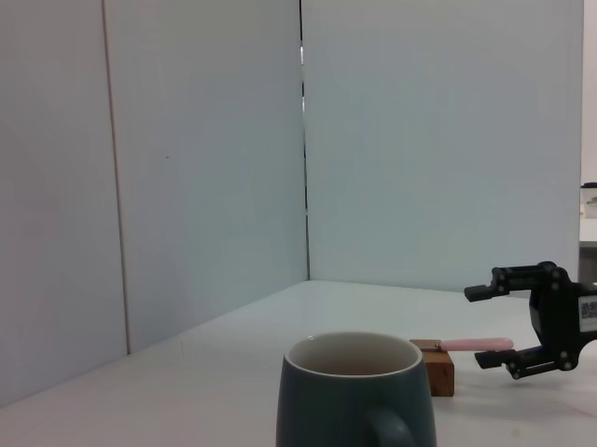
### What is the depth value of the point at x=330, y=424? Write numbers in words.
twenty-nine centimetres

### How far is the point at x=216, y=122 located from the point at x=341, y=318? Write numbers in words.
thirty centimetres

### the depth at the point at x=188, y=281? Write numbers in words.
sixty-nine centimetres

### Quick one: depth of the point at x=341, y=318? Write numbers in words.
seventy-two centimetres

### The point at x=88, y=270 further away than the point at x=216, y=122?
no

### Which is the more distant of the point at x=370, y=367 and the point at x=116, y=284?
the point at x=116, y=284

### Next, the distance between the point at x=116, y=284 and the point at x=188, y=281. Write numbers in words.
eleven centimetres

### how far away is the point at x=330, y=424 from the point at x=370, y=367
Write numbers in words.
seven centimetres

